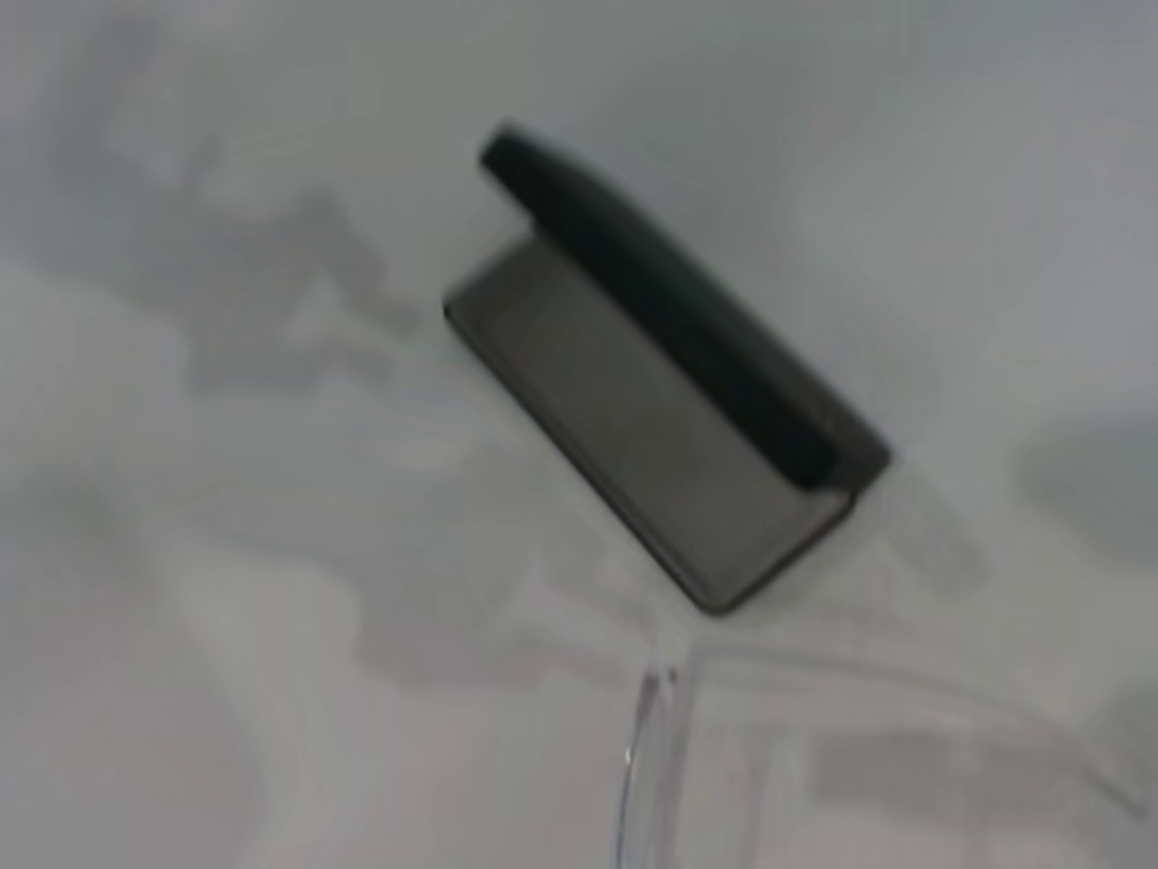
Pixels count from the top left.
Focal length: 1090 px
<question>Estimate the distance between the camera and the open case. I need it in inches.</question>
<answer>The estimated depth of the open case from the camera is 15.8 inches.</answer>
<question>need width of the open case
I need it in inches.</question>
<answer>To fit around the open case, the fingers should spread 3.4 inches.</answer>
